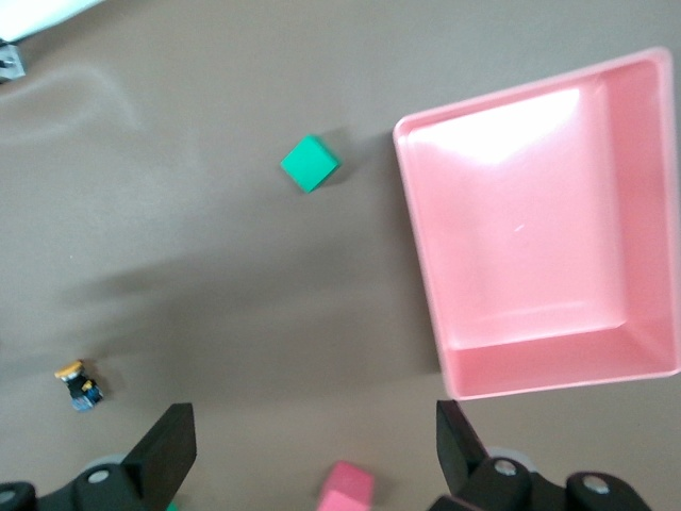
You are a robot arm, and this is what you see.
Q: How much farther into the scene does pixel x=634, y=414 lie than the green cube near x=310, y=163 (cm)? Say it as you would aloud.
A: Seven centimetres.
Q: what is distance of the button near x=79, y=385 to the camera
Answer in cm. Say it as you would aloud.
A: Sixty-six centimetres.
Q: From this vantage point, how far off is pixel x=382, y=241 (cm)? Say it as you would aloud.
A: Fifty-four centimetres.
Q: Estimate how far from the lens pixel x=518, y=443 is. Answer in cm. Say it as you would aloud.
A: Fifty-nine centimetres.
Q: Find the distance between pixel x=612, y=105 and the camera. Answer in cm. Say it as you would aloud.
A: Forty-four centimetres.
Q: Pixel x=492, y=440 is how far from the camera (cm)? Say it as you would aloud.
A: Sixty centimetres.
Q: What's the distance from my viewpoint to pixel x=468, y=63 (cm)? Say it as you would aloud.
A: Forty-six centimetres.
